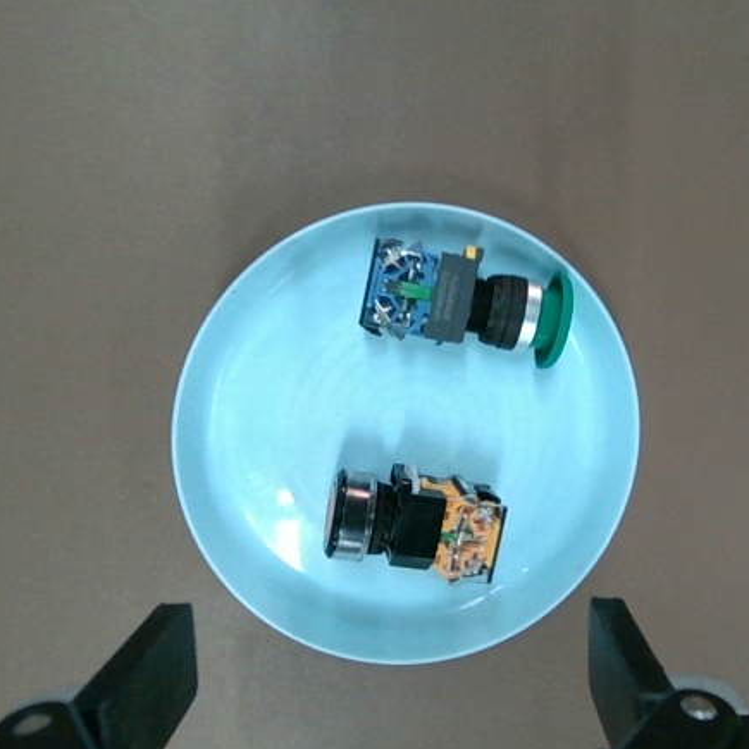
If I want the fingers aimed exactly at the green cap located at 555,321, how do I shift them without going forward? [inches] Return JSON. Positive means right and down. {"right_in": 2.2, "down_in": -2.7}
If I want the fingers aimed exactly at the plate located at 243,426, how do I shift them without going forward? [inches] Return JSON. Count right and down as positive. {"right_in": -2.7, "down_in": -1.1}
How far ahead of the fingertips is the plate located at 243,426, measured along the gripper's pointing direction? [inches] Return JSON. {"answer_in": 4.2}
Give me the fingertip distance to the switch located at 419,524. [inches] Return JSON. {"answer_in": 3.4}
